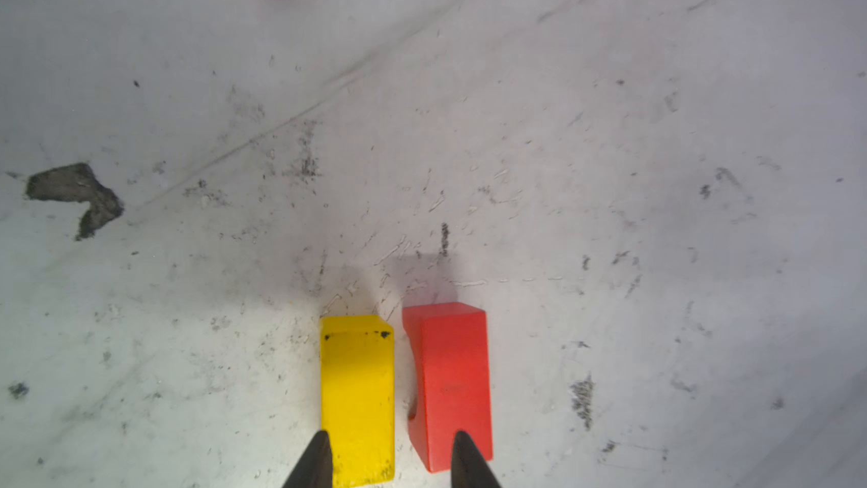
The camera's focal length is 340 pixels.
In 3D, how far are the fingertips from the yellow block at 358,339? approximately 46 mm
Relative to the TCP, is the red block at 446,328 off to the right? yes
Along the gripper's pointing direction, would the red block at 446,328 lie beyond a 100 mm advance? no
